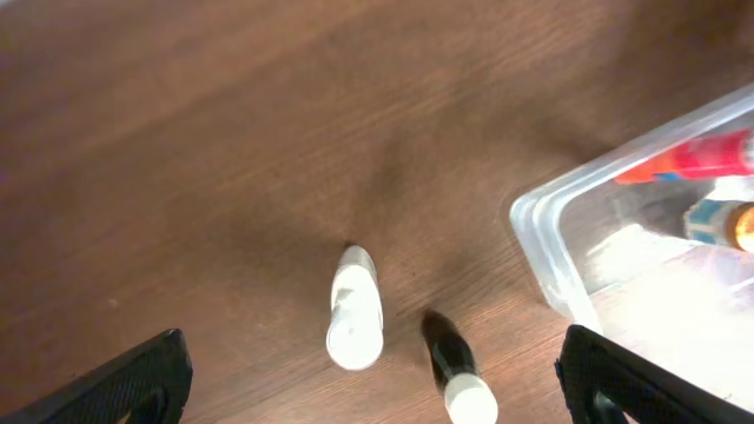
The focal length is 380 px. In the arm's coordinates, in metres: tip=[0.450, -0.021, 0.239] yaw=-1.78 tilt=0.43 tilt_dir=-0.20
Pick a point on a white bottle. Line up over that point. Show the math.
White bottle: at (355, 333)
Going straight down, the gripper lands at: (377, 242)
Error right in the picture ≈ -0.011 m
Error up in the picture ≈ -0.034 m
Picture right, in the arm's axes = (cos(yaw), sin(yaw)) = (cos(-1.78), sin(-1.78)) = (-0.208, -0.978)
Picture up, in the arm's axes = (-sin(yaw), cos(yaw)) = (0.978, -0.208)
Move = error right × picture right + error up × picture up = -0.011 × (-0.208, -0.978) + (-0.034) × (0.978, -0.208) = (-0.031, 0.018) m
Target = tip + move = (0.450, -0.021) + (-0.031, 0.018) = (0.419, -0.003) m
Length of the move = √((-0.031)² + 0.018²) = 0.036 m
Already lined up (within 0.02 m)? 0.036 ≥ 0.02, so no
